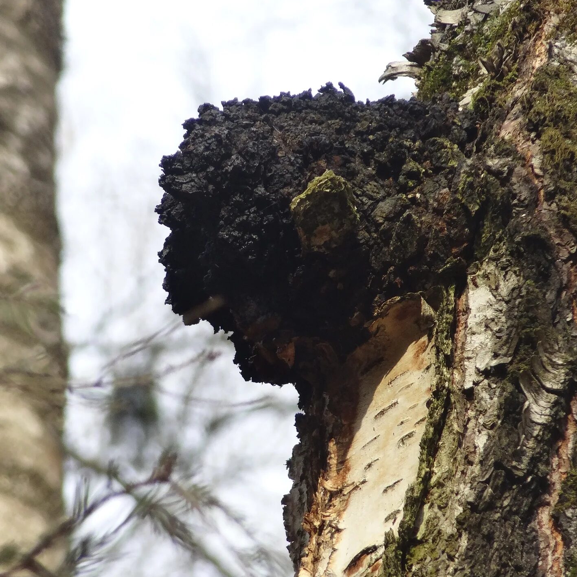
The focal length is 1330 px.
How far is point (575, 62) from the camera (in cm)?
101.2
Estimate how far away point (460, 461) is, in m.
0.918
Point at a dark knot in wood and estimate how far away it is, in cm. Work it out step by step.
Location: (310, 219)
Edges: (165, 288), (471, 135)
Size in pixels = √((471 − 165)² + (288 − 135)²) = 342 px
Real size ≈ 27.0 cm
Distance from the camera = focal length × real size ÷ size in pixels = 1330 × 27.0 ÷ 342 = 105.0 cm
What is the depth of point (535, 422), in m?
0.895
